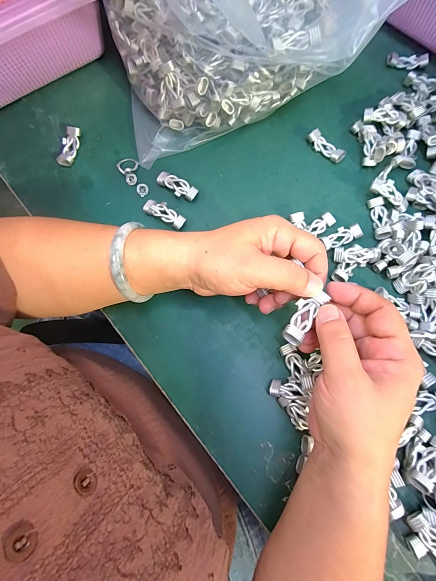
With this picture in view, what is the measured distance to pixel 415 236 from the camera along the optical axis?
0.283 metres

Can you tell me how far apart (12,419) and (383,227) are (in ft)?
1.093

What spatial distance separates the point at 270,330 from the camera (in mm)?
285

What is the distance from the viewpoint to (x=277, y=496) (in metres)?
0.254

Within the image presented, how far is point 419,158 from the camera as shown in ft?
1.045

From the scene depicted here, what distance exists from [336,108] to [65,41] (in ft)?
0.989

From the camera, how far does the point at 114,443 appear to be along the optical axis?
7.64 inches

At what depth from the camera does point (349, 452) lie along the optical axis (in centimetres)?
17.8

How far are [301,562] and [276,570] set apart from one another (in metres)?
0.028

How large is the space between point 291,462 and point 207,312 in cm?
15.0

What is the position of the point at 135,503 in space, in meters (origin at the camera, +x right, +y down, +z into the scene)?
(-0.048, 0.125, 0.177)

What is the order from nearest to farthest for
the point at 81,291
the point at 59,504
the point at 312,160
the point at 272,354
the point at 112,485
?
the point at 59,504
the point at 112,485
the point at 81,291
the point at 272,354
the point at 312,160

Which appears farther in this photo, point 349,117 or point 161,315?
point 349,117

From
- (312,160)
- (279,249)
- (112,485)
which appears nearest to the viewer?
(112,485)

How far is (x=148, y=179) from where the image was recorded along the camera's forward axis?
0.322 meters

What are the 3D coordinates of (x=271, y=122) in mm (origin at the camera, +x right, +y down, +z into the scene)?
(62, -194, 338)

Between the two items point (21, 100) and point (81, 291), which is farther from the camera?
point (21, 100)

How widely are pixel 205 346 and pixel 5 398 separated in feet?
0.519

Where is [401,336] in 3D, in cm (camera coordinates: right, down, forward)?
(11.5, 2.9, 18.6)

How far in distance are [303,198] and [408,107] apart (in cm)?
15.7

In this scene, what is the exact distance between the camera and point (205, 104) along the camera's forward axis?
30.1cm

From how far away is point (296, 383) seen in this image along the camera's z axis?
0.867 ft

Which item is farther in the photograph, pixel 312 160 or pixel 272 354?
pixel 312 160
